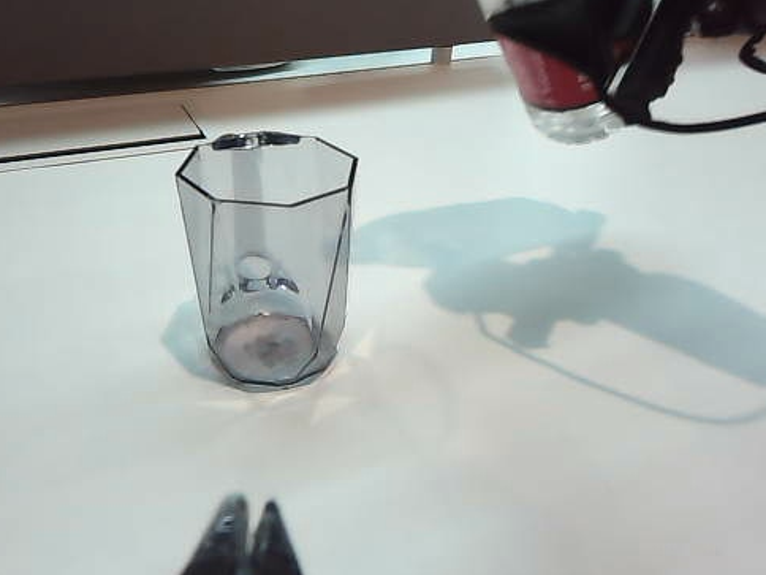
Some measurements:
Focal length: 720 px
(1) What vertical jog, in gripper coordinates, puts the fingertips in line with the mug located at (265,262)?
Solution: down by 7.5 cm
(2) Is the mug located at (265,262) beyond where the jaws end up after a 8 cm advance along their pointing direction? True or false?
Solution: true
